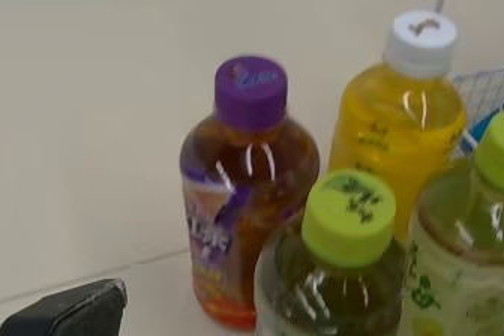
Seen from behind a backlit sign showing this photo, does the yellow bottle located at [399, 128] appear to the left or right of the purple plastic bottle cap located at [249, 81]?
left

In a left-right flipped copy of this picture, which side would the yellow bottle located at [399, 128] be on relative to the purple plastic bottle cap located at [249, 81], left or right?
left

